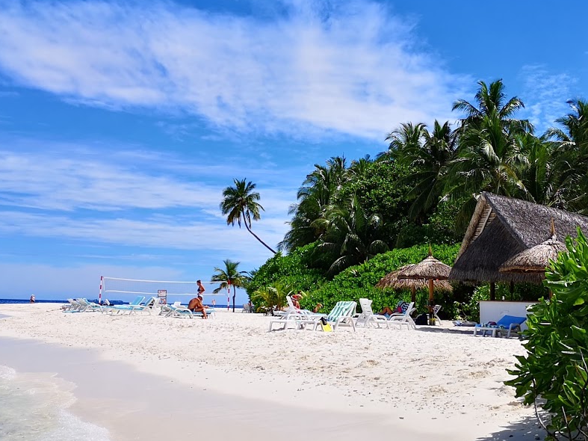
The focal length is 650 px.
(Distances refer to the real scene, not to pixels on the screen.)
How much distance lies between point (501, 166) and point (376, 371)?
63.2 ft

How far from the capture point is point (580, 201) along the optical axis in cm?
3126

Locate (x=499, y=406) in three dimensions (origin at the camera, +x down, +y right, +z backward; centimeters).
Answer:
(204, 228, -724)

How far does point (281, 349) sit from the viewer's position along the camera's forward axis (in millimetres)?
13923

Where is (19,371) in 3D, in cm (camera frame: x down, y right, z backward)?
(314, -577, -1404)

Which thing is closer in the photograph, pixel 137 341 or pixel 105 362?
pixel 105 362

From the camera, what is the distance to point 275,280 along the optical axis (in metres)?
36.4

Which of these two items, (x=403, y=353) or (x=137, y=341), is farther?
(x=137, y=341)

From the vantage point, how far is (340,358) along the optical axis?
39.5ft

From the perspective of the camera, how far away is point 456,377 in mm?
9154

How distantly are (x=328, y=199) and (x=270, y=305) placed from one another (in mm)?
10975

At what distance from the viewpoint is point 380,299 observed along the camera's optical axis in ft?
84.6

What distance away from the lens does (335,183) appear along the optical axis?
3959 cm

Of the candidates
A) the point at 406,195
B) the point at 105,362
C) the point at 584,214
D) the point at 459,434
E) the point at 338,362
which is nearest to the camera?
the point at 459,434

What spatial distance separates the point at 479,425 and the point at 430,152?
2654 centimetres

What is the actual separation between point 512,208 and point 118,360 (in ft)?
41.9

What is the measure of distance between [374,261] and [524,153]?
8665 millimetres

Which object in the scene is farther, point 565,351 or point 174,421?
point 174,421

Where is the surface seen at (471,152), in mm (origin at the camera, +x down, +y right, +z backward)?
(-2962, 7772, -27777)

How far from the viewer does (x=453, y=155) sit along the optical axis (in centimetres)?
3161

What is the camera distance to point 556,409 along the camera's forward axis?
13.6ft

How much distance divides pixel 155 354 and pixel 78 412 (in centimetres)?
617

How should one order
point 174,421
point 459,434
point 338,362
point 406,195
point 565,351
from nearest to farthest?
1. point 565,351
2. point 459,434
3. point 174,421
4. point 338,362
5. point 406,195
